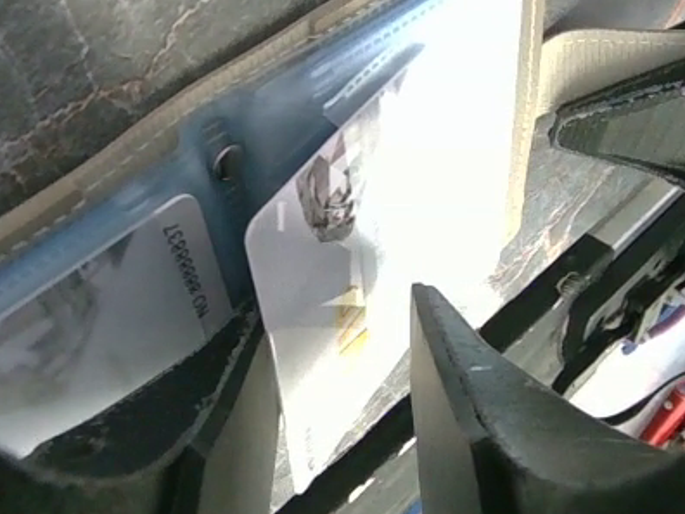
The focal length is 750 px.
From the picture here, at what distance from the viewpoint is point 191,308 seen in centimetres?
13.3

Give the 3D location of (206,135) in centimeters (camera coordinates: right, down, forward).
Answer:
(-2.1, -1.9, 11.6)

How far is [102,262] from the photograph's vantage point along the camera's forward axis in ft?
0.377

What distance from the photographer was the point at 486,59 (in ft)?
0.506

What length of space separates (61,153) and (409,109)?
69mm

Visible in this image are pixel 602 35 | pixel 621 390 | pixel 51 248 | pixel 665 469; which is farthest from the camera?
pixel 621 390

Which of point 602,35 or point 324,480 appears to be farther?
point 324,480

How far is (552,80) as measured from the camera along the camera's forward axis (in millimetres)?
179

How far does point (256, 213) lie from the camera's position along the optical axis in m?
0.125

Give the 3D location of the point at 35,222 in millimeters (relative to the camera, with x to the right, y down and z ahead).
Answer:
(-43, -5, 106)

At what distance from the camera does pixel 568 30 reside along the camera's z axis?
17.7cm

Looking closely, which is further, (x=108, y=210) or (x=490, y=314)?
(x=490, y=314)

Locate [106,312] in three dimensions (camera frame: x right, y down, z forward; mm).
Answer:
(-38, 9, 121)

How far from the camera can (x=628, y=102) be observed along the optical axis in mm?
167

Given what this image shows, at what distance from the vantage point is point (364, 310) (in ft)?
0.574

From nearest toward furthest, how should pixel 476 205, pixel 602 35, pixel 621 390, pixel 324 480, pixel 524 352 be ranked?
pixel 602 35, pixel 476 205, pixel 324 480, pixel 524 352, pixel 621 390

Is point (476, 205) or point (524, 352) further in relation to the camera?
point (524, 352)

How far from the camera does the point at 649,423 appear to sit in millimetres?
636

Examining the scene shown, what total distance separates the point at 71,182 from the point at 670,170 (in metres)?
0.140

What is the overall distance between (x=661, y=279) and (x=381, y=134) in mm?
240

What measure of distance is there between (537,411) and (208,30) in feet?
0.224

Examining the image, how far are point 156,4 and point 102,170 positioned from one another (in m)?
0.025

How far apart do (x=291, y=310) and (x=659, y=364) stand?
0.395 metres
